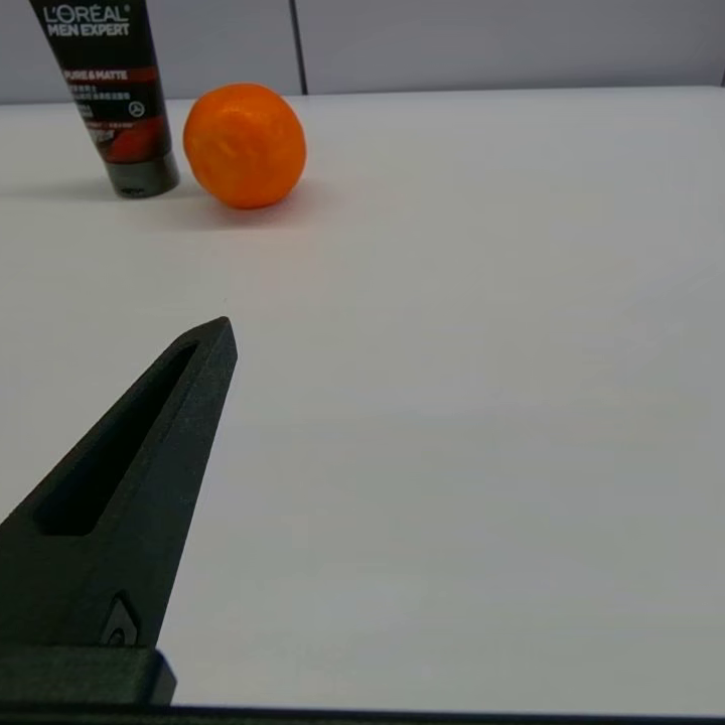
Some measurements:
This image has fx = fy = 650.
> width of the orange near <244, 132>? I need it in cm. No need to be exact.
About 7 cm.
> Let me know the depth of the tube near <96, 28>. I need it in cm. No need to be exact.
About 39 cm.
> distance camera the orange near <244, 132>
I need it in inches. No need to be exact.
About 15 in.
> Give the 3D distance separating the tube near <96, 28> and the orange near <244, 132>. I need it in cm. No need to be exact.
About 11 cm.
